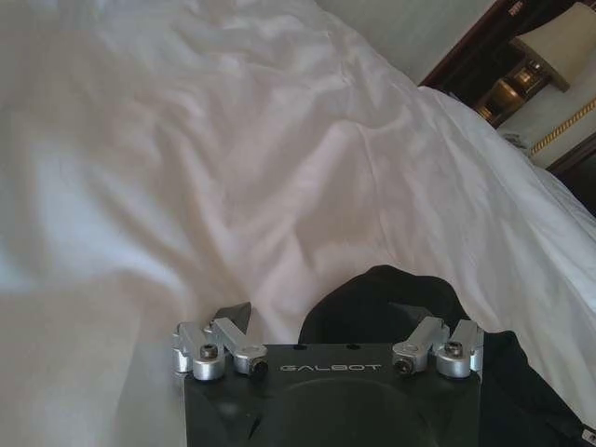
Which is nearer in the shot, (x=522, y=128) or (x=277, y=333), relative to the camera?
(x=277, y=333)

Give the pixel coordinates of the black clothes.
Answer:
(391, 298)

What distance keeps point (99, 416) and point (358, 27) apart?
3396 mm

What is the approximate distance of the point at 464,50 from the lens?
10.116 feet

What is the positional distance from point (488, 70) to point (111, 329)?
12.124 ft

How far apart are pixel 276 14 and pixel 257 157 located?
18.62 inches

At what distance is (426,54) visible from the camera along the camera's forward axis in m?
3.224

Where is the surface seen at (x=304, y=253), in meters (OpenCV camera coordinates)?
(0.003, 0.018, 0.262)

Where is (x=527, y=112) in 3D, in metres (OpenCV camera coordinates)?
(1.431, -0.730, 2.286)

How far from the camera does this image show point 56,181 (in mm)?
188

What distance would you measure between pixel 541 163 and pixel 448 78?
153.4cm

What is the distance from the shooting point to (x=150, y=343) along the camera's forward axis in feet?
0.511

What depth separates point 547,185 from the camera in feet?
3.638

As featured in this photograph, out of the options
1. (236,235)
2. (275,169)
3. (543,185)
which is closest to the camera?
(236,235)

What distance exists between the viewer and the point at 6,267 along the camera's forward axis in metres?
0.155

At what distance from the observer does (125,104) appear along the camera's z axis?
27.0cm

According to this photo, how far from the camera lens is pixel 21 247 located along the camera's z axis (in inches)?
6.41

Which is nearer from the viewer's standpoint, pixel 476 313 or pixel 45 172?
pixel 45 172
